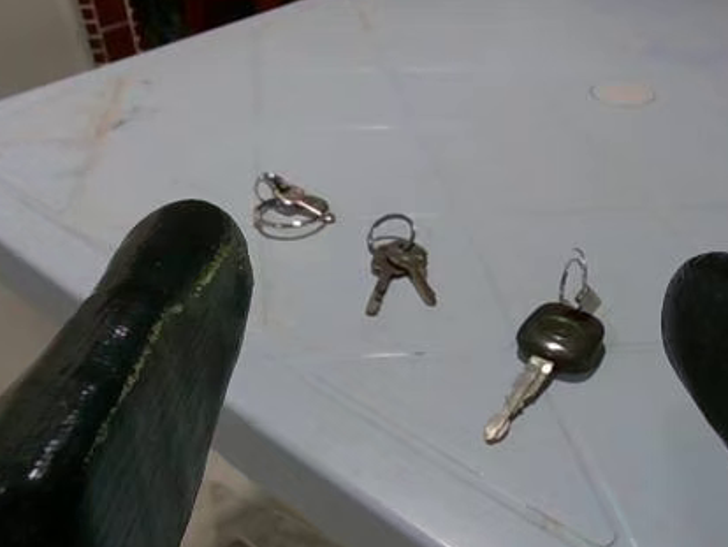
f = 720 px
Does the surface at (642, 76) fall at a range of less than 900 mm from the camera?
yes
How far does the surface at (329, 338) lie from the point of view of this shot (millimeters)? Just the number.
340
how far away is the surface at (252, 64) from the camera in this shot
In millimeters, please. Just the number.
632
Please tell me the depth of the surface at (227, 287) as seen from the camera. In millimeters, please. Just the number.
96
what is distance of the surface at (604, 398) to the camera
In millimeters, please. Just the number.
298
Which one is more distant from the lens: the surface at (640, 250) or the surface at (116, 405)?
surface at (640, 250)
